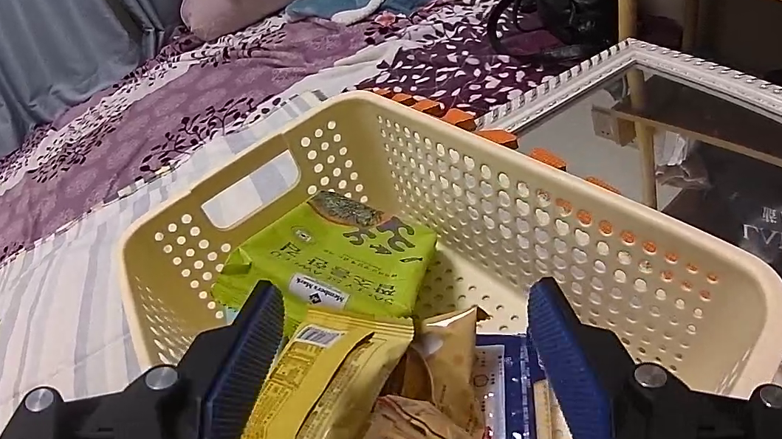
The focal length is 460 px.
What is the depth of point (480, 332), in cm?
24.8
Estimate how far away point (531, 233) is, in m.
0.215
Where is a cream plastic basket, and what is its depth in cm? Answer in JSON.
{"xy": [693, 302], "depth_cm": 14.9}
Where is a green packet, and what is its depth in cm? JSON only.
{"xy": [335, 253], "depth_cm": 22.4}
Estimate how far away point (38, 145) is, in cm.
110.0
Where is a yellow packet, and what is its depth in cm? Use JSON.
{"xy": [306, 423], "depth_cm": 12.9}
